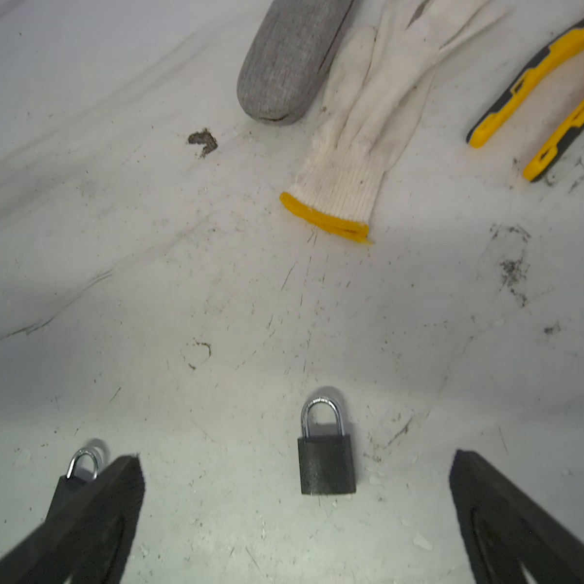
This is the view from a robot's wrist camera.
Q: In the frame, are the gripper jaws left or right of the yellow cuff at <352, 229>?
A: left
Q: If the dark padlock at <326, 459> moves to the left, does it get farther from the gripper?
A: no
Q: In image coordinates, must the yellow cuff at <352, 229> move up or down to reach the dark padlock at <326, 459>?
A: down
